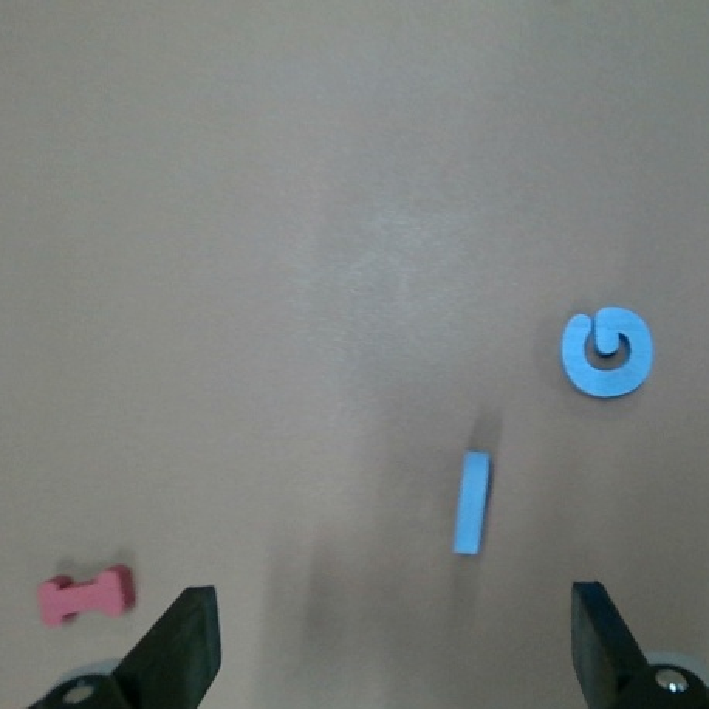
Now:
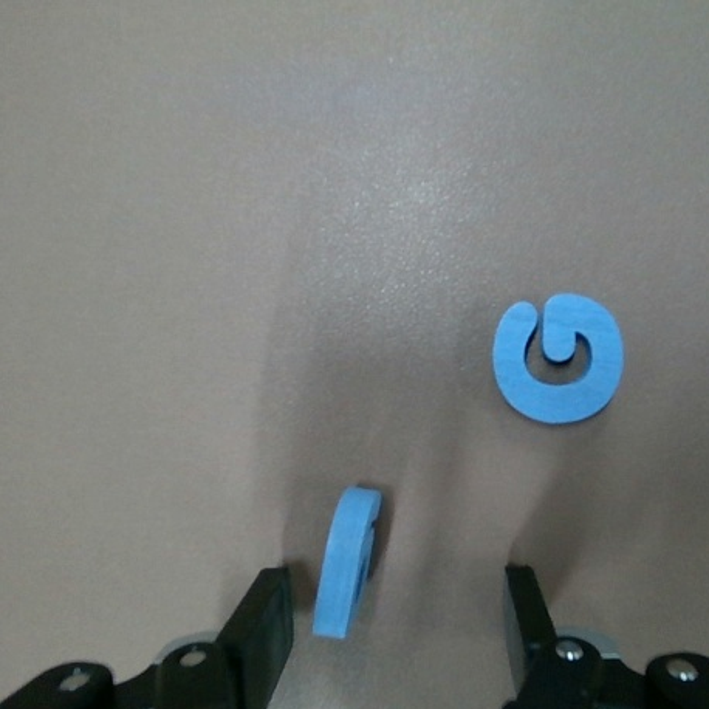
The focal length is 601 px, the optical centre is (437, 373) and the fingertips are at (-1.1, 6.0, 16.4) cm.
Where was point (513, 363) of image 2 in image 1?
[576, 356]
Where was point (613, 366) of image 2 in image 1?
[646, 354]
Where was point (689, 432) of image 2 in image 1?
[701, 398]
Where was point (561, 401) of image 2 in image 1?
[611, 381]
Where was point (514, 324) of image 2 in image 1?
[575, 329]
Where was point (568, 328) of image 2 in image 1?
[613, 331]
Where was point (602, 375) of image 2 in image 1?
[639, 361]
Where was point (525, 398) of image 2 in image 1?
[586, 380]
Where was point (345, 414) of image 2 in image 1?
[444, 397]
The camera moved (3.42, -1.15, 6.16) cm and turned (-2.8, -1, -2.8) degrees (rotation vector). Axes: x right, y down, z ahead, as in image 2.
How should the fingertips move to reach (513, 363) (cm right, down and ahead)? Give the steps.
In image 1: (576, 356)
Lens distortion: small
With the camera's turn undone = (576, 356) rotated by (2.8, 1, 2.8) degrees = (589, 334)
Parallax in x = 589 - 513 = 76 px
Pixels from centre = 589 - 437 = 152 px
Depth = (focal length * move right - pixels from centre * move ahead) / parallax = (601 * 3.42 - 152 * 6.16) / 76 = (2055.42 - 936.32) / 76 = 1119.1 / 76 = 14.7 cm
Right of the camera = (x - centre x) * depth / focal length = (513 - 437) * 14.7 / 601 = 1.9 cm
Down from the camera = (y - centre y) * depth / focal length = (363 - 373) * 14.7 / 601 = -0.2 cm
From the fingertips = (right, down, depth) - fingertips = (1.9, -0.2, 14.7) - (-1.1, 6.0, 16.4) = (3.0, -6.2, -1.7) cm
Between the fingers? no
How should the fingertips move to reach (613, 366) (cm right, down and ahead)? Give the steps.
In image 1: (646, 354)
Lens distortion: small
With the camera's turn undone = (646, 354) rotated by (2.8, 1, 2.8) degrees = (660, 335)
Parallax in x = 660 - 613 = 47 px
Pixels from centre = 660 - 437 = 223 px
Depth = (focal length * move right - pixels from centre * move ahead) / parallax = (601 * 3.42 - 223 * 6.16) / 47 = (2055.42 - 1373.68) / 47 = 681.74 / 47 = 14.5 cm
Right of the camera = (x - centre x) * depth / focal length = (613 - 437) * 14.5 / 601 = 4.2 cm
Down from the camera = (y - centre y) * depth / focal length = (366 - 373) * 14.5 / 601 = -0.2 cm
From the fingertips = (right, down, depth) - fingertips = (4.2, -0.2, 14.5) - (-1.1, 6.0, 16.4) = (5.3, -6.2, -1.9) cm
Between the fingers? no
